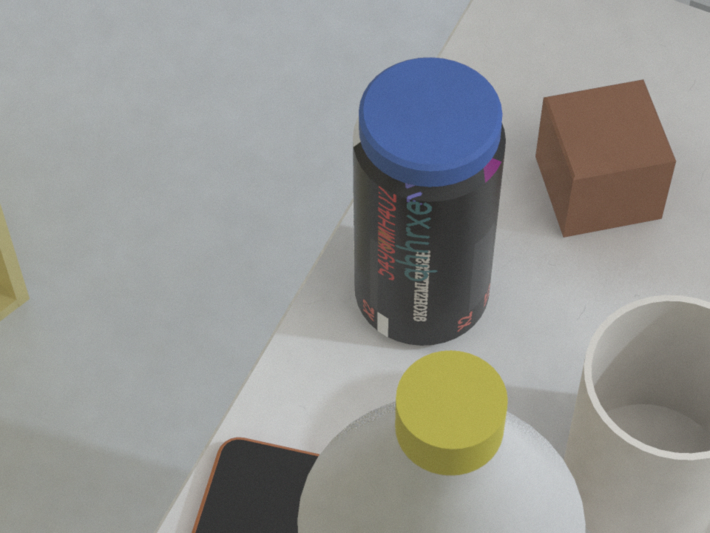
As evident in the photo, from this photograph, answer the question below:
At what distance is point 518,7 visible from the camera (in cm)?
95.0

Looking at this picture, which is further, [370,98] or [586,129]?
[586,129]

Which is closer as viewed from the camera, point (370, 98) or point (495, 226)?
point (370, 98)

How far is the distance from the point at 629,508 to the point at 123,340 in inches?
46.12

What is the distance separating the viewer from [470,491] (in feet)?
1.569

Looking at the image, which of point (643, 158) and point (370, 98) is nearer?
point (370, 98)

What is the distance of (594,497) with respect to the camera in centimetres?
75.6

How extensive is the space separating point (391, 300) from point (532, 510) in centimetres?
30.9

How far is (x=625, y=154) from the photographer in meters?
0.832

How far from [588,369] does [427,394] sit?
0.864ft

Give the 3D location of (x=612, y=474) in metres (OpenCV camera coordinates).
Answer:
(0.108, 0.087, 0.728)

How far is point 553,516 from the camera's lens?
20.04 inches

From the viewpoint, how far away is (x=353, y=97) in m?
2.032

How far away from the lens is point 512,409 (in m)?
0.815

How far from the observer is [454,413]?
463 millimetres

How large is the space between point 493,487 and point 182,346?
54.58 inches

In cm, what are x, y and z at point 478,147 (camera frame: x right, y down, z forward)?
(5.1, -4.9, 71.8)
